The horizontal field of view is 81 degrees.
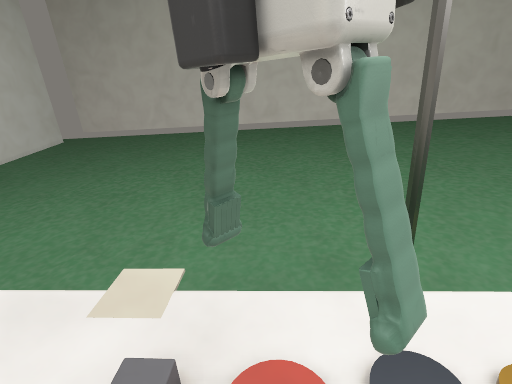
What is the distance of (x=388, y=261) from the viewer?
0.12 metres

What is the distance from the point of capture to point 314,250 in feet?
5.91

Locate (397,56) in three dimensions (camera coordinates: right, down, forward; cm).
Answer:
(249.1, -238.5, 528.7)

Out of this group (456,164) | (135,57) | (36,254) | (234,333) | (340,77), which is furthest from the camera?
(135,57)

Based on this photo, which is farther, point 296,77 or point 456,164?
point 296,77

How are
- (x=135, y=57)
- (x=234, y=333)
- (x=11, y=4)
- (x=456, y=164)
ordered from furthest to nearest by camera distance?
(x=135, y=57)
(x=11, y=4)
(x=456, y=164)
(x=234, y=333)

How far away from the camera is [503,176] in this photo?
2643 millimetres

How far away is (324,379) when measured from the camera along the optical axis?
29.0 centimetres

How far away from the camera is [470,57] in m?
5.20

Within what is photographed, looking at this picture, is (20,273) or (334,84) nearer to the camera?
(334,84)

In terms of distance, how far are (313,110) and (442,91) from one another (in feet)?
7.60

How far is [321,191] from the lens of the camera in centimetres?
261.0

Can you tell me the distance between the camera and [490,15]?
494.3 centimetres

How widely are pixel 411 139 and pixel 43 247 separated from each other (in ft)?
13.69

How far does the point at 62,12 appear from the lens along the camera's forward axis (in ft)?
17.88

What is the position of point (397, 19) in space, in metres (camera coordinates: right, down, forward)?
(2.389, -2.913, 5.071)

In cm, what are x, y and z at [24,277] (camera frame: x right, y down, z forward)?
(-134.9, 49.8, 175.0)

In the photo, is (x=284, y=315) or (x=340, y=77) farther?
(x=284, y=315)

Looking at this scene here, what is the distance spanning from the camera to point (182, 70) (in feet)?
18.61

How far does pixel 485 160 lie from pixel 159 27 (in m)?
5.40

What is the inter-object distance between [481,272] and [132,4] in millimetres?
6264

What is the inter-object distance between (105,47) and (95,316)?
6516 mm

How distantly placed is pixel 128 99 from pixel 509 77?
276.41 inches
